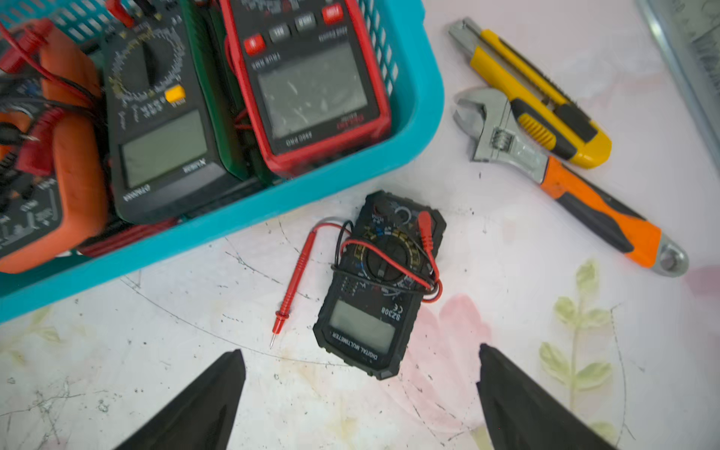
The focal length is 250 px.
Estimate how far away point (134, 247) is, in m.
0.14
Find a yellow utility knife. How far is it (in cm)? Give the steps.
Position in the image: (551, 117)
Opposite edges: (454, 23), (599, 164)
Size in the image = √((599 - 454)² + (164 - 23)²) = 202 px
Actual size ≈ 16.0 cm
Distance = focal length · actual size / size in the image = 250 · 16.0 / 202 = 19.8 cm
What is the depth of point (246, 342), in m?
0.23
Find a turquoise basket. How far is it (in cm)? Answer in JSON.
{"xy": [398, 17], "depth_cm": 12.8}
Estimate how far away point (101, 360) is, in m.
0.25
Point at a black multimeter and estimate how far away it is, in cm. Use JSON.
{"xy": [366, 317], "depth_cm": 17.9}
